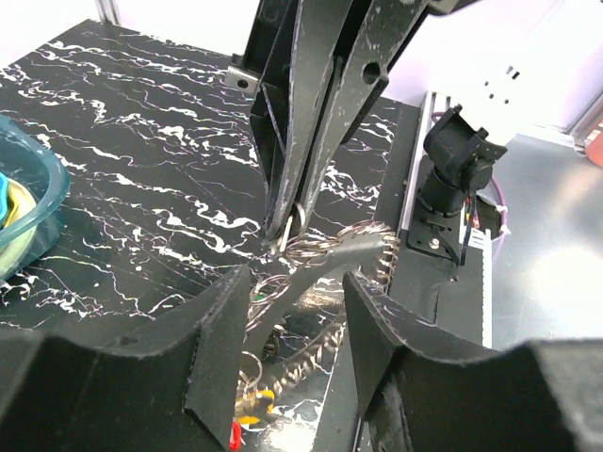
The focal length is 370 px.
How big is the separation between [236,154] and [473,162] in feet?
1.120

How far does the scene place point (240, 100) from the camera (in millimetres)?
666

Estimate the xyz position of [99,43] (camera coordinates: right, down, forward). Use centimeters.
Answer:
(-40.9, -37.4, 73.0)

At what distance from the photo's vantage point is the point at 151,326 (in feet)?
0.281

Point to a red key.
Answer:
(235, 435)

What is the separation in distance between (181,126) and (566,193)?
650mm

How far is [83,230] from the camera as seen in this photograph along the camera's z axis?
0.467 meters

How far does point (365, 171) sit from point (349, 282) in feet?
1.540

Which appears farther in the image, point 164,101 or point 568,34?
point 164,101

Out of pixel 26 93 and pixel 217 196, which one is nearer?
pixel 217 196

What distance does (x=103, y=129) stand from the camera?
0.583 m

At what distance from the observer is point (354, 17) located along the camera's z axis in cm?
15.1

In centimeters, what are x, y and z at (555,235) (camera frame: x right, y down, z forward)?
(37.9, 1.0, 54.6)

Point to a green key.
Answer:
(257, 298)

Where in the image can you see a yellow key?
(248, 401)

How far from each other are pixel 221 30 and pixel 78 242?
536mm

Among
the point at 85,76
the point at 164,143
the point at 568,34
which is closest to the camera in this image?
the point at 568,34

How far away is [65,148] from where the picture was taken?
55.0 cm

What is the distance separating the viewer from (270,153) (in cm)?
18.6

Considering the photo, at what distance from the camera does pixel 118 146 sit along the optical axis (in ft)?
1.849

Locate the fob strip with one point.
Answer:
(330, 263)
